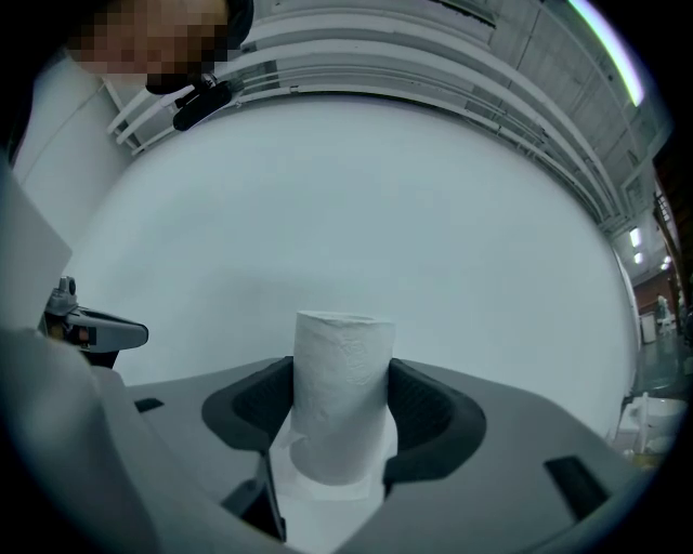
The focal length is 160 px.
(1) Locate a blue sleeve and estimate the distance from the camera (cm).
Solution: The camera can't see the blue sleeve from here.
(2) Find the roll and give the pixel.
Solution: x=341, y=388
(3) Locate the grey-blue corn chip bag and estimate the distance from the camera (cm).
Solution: I don't see a grey-blue corn chip bag.
